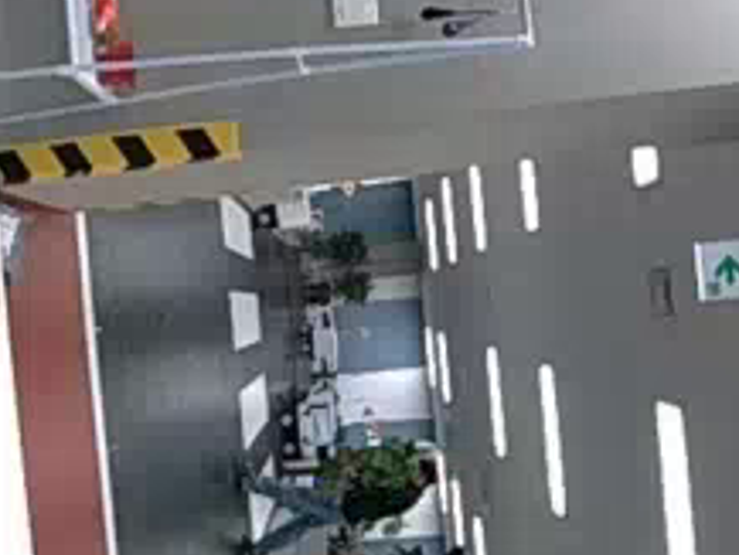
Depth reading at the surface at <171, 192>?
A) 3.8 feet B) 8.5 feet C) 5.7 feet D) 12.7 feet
B
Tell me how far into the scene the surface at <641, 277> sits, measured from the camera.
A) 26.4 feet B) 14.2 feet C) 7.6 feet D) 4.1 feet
B
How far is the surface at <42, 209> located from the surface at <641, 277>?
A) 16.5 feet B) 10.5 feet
B
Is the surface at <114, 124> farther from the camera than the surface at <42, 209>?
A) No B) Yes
A
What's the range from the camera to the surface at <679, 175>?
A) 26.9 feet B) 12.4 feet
B
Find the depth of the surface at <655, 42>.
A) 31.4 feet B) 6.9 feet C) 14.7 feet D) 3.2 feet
B
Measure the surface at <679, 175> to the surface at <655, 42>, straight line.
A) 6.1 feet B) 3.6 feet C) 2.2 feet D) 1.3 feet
A
